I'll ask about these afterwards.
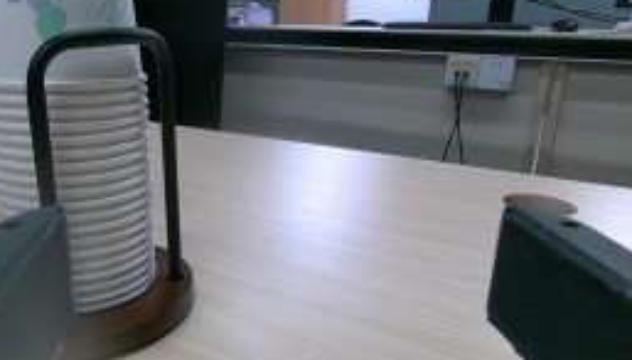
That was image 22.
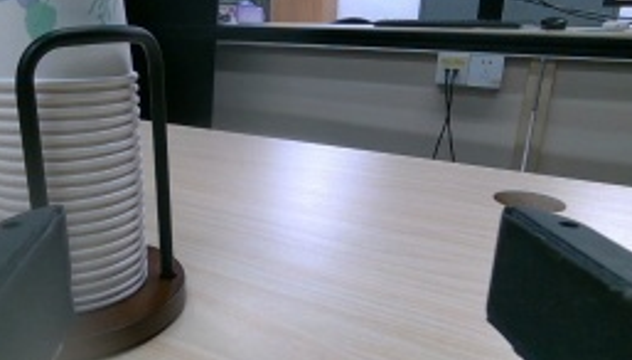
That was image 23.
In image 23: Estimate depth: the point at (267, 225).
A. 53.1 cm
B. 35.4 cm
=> B
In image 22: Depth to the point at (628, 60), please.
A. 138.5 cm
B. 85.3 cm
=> A
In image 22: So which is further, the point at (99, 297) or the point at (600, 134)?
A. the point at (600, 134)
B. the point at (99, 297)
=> A
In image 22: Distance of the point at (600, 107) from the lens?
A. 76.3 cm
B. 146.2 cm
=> B
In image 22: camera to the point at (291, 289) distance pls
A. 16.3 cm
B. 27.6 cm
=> B
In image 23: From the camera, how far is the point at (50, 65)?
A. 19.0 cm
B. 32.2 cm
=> A
